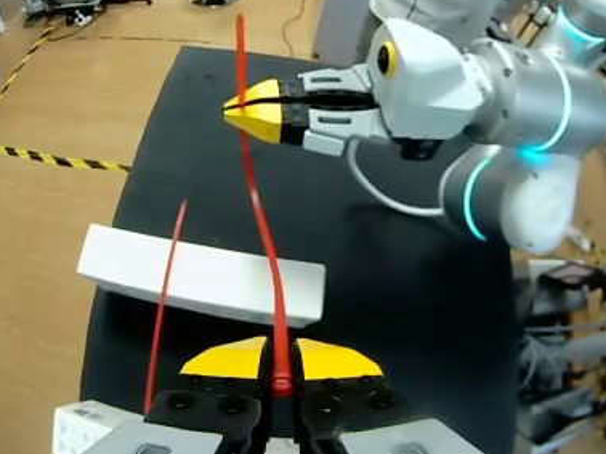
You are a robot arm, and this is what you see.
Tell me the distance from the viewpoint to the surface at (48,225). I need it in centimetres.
114.3 centimetres.

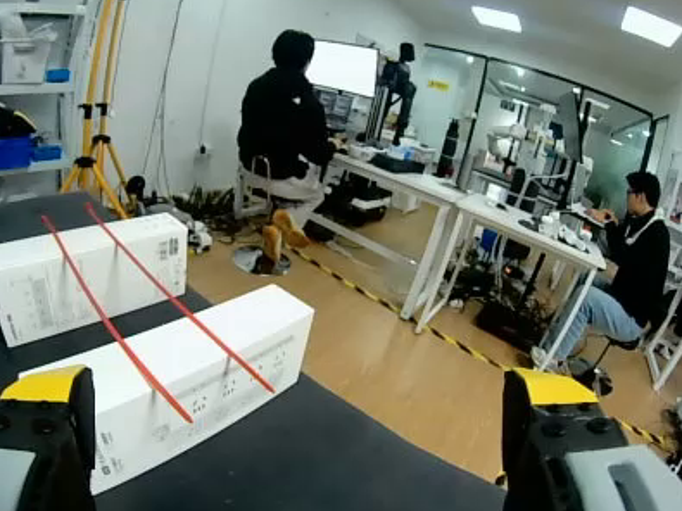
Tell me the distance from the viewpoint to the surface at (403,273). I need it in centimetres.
258.0 centimetres.

